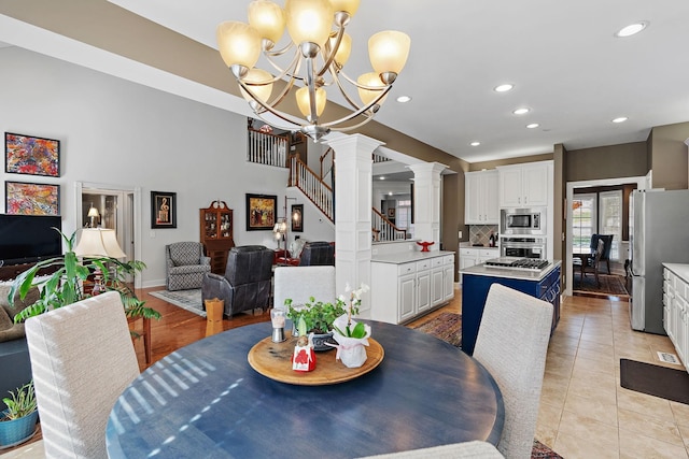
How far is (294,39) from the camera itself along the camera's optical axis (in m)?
1.35

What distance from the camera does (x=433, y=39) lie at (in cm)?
238

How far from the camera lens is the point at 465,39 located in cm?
238

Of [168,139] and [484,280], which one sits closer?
[484,280]

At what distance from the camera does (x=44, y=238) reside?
497cm

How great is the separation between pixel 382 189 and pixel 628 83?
323 inches

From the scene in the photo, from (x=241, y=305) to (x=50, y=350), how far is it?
148 inches

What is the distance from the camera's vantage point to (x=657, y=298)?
3.94 metres

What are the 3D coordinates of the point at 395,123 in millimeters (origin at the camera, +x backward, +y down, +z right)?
(-4371, -1410, 677)

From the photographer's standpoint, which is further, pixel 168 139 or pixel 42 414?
pixel 168 139

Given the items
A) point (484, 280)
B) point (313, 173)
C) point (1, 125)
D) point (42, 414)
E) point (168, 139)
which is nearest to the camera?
point (42, 414)

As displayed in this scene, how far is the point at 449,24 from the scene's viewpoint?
7.22 feet

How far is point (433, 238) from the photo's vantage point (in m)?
5.77

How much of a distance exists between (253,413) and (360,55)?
2.55 meters

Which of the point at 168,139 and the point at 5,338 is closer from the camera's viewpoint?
the point at 5,338

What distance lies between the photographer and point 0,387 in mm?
2107

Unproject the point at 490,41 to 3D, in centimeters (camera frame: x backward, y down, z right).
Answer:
(-241, -138, 107)

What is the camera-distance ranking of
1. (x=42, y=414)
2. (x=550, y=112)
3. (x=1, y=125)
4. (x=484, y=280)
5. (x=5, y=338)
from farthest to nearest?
(x=1, y=125) > (x=550, y=112) > (x=484, y=280) > (x=5, y=338) > (x=42, y=414)

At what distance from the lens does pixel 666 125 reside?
4.39 metres

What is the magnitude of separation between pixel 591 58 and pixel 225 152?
736cm

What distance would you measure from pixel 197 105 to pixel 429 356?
7.94 metres

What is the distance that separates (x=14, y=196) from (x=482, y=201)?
315 inches

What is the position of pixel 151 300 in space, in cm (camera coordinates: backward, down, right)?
(-565, 122, -331)
